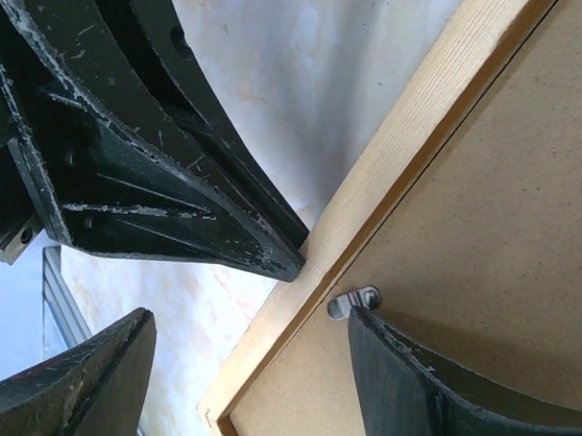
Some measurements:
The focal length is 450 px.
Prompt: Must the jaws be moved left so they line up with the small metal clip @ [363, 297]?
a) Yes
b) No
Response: b

